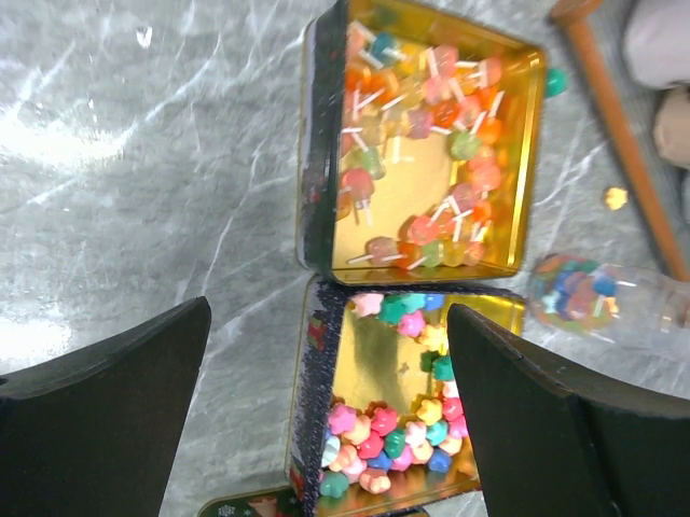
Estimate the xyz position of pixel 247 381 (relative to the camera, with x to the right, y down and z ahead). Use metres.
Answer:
(-0.068, 0.085, 0.297)

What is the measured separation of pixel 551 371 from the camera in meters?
0.086

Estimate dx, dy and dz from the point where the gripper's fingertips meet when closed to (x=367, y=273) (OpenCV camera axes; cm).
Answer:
(2.3, -0.9, 15.6)

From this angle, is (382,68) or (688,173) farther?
(688,173)

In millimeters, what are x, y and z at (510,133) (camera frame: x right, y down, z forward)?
(134, -103, 338)

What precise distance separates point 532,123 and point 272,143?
19.6 centimetres

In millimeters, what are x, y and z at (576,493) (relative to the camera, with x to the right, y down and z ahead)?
(39, 39, 69)

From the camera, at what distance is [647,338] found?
34.0 cm

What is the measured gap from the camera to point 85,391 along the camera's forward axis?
0.079 meters

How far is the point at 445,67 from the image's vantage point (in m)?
0.314

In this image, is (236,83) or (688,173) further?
(688,173)

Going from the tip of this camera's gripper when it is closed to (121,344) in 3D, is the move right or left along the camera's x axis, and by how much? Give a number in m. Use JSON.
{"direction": "left", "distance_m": 0.047}

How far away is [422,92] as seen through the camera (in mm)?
309

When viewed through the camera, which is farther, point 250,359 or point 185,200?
point 250,359

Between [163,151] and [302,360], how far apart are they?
166mm

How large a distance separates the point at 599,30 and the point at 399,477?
0.453 m

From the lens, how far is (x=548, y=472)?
7.6 cm

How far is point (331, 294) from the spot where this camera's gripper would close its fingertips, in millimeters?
125

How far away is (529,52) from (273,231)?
22.7 centimetres

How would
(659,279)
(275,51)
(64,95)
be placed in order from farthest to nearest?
(659,279), (275,51), (64,95)

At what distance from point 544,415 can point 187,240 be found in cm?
23.2

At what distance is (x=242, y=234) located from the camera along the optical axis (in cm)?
27.7

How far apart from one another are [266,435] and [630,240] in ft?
1.502

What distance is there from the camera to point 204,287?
10.70 inches

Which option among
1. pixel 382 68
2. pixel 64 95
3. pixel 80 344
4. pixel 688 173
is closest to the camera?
pixel 64 95

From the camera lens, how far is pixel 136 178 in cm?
24.3

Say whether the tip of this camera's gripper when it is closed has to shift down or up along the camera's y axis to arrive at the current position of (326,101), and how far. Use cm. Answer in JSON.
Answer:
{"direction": "up", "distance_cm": 11.2}
